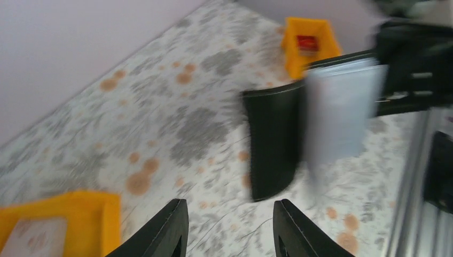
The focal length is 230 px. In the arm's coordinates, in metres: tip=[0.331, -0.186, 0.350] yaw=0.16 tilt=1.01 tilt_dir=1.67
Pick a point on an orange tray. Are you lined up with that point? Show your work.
Orange tray: at (90, 209)
Spot straight below the gripper: below the picture
Gap right in the picture ≈ -0.213 m
Gap up in the picture ≈ 0.072 m
Picture right, in the arm's axes = (cos(yaw), sin(yaw)) = (cos(0.16), sin(0.16)) = (0.987, 0.159)
Picture up, in the arm's axes = (-sin(yaw), cos(yaw)) = (-0.159, 0.987)
Move = gap right * picture right + gap up * picture up = -0.213 * (0.987, 0.159) + 0.072 * (-0.159, 0.987) = (-0.222, 0.037) m
Target = tip + move = (0.331, -0.186) + (-0.222, 0.037) = (0.109, -0.149) m
Length of the move = sqrt((-0.222)^2 + 0.037^2) = 0.225 m
Lined up (within 0.02 m)? 0.225 >= 0.02, so no
